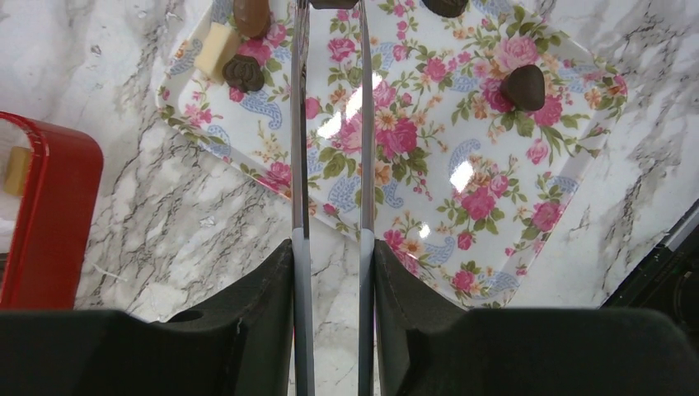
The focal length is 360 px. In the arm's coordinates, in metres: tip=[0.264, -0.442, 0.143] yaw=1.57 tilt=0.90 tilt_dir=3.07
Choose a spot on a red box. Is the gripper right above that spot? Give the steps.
Red box: at (57, 206)
Spot straight below the gripper: (327, 231)
Gap right in the image: about -0.166 m
Gap up in the image: about 0.019 m
Image right, in the arm's axes = (cos(yaw), sin(yaw)) = (cos(1.57), sin(1.57)) = (0.001, 1.000)
Image up, in the arm's axes = (-sin(yaw), cos(yaw)) = (-1.000, 0.001)
Move = gap right * image right + gap up * image up = -0.166 * (0.001, 1.000) + 0.019 * (-1.000, 0.001) = (-0.019, -0.166) m
New position = tip + move = (0.264, -0.442) + (-0.019, -0.166) = (0.245, -0.608) m
Distance to move = sqrt((-0.019)^2 + (-0.166)^2) = 0.167 m
Lined up (within 0.02 m)? 0.167 >= 0.02, so no
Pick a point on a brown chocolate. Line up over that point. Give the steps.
Brown chocolate: at (523, 88)
Spot straight below the gripper: (327, 231)
Gap right in the image: about 0.140 m
Gap up in the image: about 0.103 m
Image right, in the arm's axes = (cos(yaw), sin(yaw)) = (cos(1.57), sin(1.57)) = (0.001, 1.000)
Image up, in the arm's axes = (-sin(yaw), cos(yaw)) = (-1.000, 0.001)
Move = gap right * image right + gap up * image up = 0.140 * (0.001, 1.000) + 0.103 * (-1.000, 0.001) = (-0.103, 0.140) m
New position = tip + move = (0.264, -0.442) + (-0.103, 0.140) = (0.161, -0.302) m
Distance to move = sqrt((-0.103)^2 + 0.140^2) = 0.174 m
Already lined up (within 0.02 m)? 0.174 >= 0.02, so no
